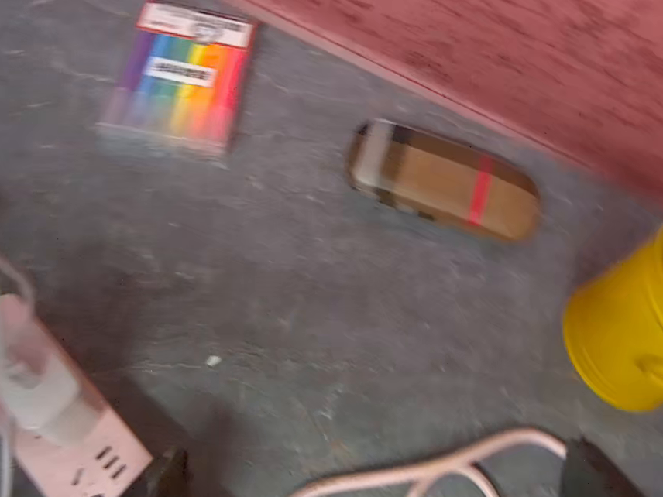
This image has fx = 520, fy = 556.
If the hand sits mid-frame, which side of it, right or left, has more room to spare because of the white charger? Answer: right
Facing the lens head-on, would the white charger be off to your left or right? Answer: right
